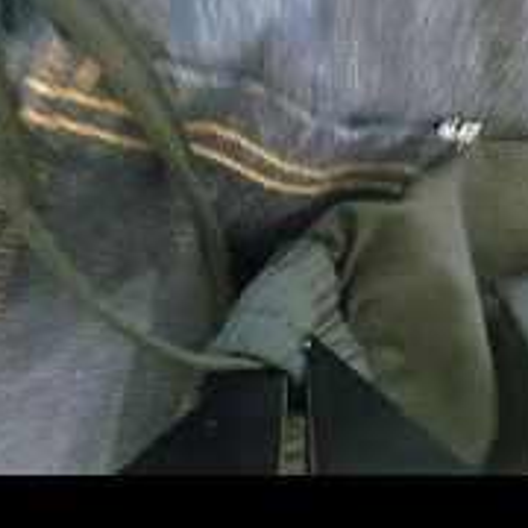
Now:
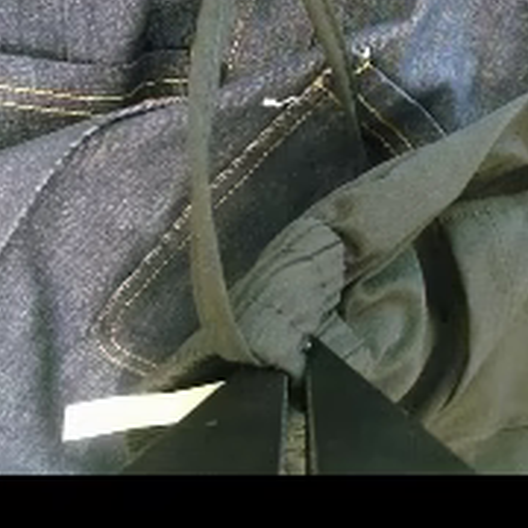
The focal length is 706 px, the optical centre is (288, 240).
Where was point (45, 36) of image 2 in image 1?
out of view
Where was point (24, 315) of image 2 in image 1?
out of view
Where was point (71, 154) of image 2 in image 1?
out of view
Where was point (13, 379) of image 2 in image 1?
out of view
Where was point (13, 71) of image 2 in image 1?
out of view
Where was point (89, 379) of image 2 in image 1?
out of view
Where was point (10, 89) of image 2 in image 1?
out of view
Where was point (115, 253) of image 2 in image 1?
out of view
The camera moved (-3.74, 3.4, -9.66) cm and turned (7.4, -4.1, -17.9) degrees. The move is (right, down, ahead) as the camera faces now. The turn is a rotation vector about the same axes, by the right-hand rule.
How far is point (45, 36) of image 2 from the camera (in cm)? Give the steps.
Same point in image 1: out of view, so can't triangulate
Estimated depth ≈ 24.6 cm
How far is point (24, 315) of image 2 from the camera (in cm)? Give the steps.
Same point in image 1: out of view, so can't triangulate
Estimated depth ≈ 26.3 cm
